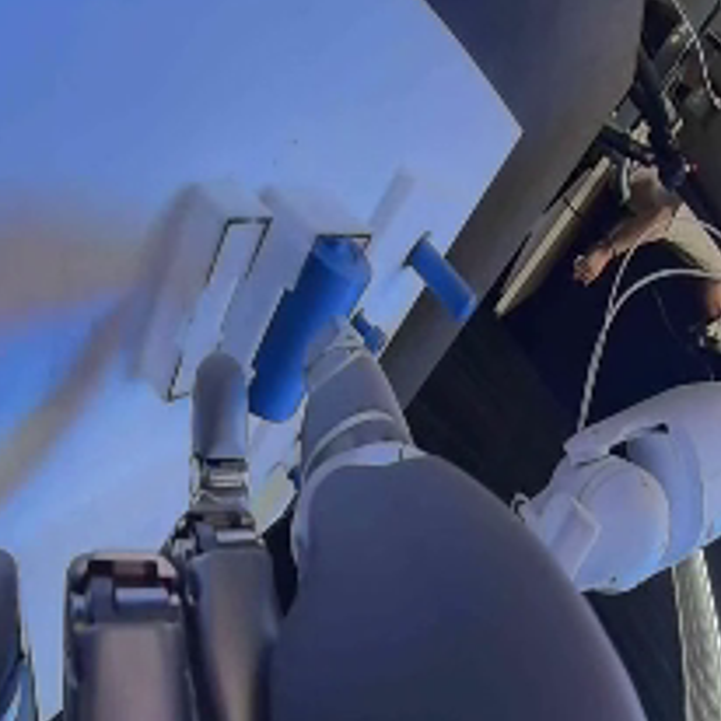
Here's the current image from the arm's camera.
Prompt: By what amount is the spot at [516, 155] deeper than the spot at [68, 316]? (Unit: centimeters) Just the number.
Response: 26.0

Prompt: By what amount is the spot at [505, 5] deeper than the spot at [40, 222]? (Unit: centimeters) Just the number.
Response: 11.1

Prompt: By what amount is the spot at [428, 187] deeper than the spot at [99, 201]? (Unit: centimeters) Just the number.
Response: 15.1

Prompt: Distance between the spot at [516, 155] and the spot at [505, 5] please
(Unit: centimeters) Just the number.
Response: 17.9

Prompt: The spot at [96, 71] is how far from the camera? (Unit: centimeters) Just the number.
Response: 7.6

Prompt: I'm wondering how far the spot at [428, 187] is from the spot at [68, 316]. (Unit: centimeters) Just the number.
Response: 18.7

